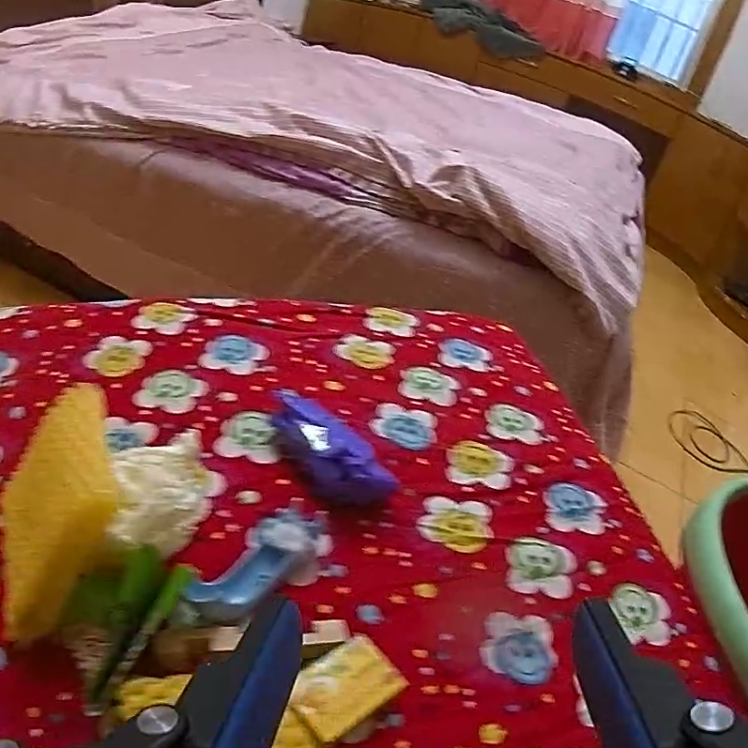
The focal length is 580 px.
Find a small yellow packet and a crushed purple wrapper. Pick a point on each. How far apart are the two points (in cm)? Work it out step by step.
Small yellow packet: at (348, 683), depth ~ 19.7 cm
Crushed purple wrapper: at (331, 463), depth ~ 27.0 cm
Gap in the image plane ~ 8.2 cm
Depth gap = 27.0 - 19.7 = 7.3 cm
Distance = sqrt(gap in the image plane**2 + depth gap**2) = sqrt(8.2**2 + 7.3**2) = 11.0 cm
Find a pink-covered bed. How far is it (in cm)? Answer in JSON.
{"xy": [282, 148], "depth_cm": 86.9}
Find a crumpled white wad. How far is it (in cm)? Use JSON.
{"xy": [160, 486], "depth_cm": 20.3}
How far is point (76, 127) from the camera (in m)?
0.883
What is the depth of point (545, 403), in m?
0.397
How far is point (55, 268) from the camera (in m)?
1.110
